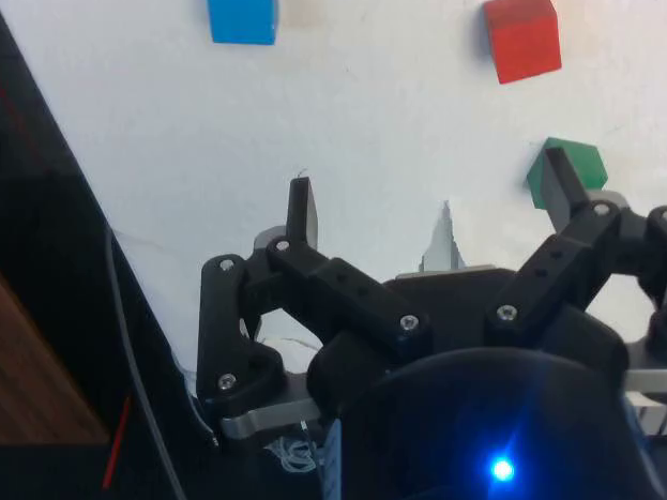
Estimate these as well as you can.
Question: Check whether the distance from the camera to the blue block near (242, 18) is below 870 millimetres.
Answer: Yes

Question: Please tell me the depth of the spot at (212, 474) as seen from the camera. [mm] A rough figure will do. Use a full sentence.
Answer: The spot at (212, 474) is at a depth of 1116 millimetres.

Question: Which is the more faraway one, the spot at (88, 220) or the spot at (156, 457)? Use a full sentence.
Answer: When the spot at (88, 220) and the spot at (156, 457) are compared by camera distance, the farther is the spot at (88, 220).

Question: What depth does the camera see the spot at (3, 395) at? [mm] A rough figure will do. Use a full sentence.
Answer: The spot at (3, 395) appears at a camera distance of 1059 millimetres.

